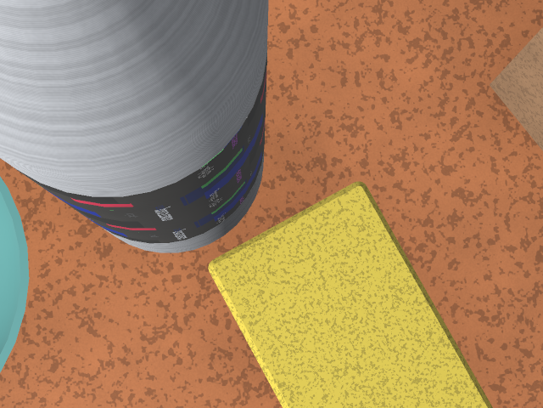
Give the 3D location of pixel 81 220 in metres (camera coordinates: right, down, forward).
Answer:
(-0.076, 0.007, 0.366)

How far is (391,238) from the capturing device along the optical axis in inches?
12.92

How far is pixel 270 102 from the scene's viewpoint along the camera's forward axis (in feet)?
1.226

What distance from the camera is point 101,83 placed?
0.159m

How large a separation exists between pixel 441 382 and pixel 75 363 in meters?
0.142

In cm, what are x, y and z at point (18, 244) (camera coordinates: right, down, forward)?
(-9.2, 1.5, 33.0)

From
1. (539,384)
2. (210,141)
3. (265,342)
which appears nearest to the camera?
(210,141)

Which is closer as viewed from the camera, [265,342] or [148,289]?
[265,342]

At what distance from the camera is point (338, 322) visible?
0.324 meters

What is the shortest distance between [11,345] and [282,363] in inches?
3.80

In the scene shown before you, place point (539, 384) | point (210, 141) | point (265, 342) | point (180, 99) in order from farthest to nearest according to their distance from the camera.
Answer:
point (539, 384) > point (265, 342) > point (210, 141) > point (180, 99)

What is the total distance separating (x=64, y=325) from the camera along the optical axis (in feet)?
1.181

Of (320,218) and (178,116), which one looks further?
(320,218)

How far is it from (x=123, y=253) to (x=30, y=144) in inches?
7.61

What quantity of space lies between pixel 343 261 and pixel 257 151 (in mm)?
62

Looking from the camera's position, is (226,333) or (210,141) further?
(226,333)

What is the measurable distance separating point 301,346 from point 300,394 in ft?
0.055

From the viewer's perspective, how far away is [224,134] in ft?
0.677

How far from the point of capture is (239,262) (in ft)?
1.070

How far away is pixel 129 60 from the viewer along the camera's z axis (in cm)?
15.8

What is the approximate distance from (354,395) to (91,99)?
19.0 centimetres

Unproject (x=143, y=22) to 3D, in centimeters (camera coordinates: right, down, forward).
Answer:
(-2.1, -3.0, 15.3)

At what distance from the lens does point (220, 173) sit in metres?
0.242
